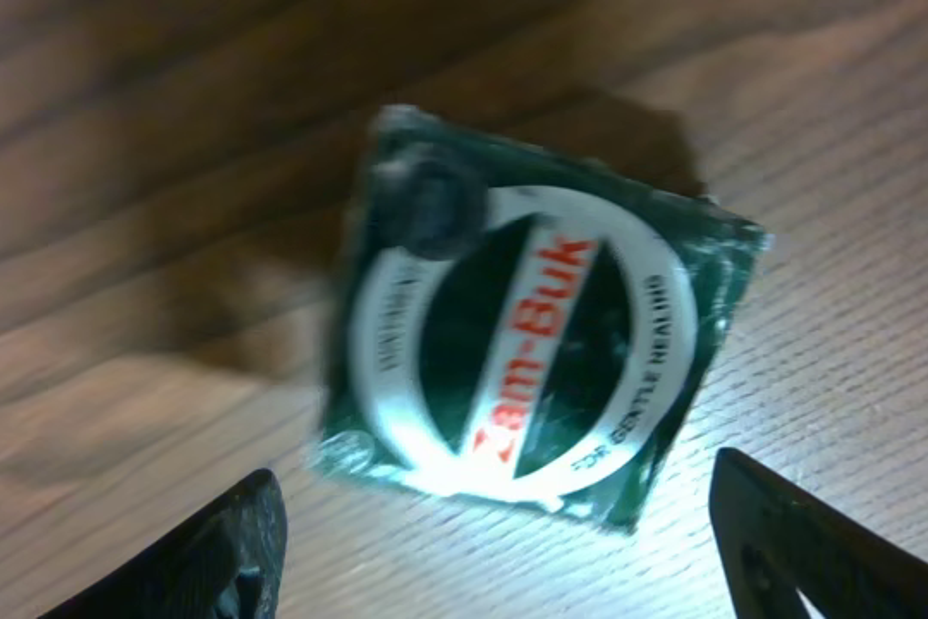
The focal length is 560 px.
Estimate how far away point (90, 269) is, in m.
0.11
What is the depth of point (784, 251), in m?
0.11
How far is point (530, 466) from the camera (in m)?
0.09
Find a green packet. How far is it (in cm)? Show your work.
Location: (547, 277)
Edges: (344, 283), (695, 392)
Apparent size = √((695 - 344)² + (392 - 283)²) = 368 px
True size ≈ 5.9 cm
Distance = focal length · true size / apparent size = 560 · 5.9 / 368 = 9.0 cm
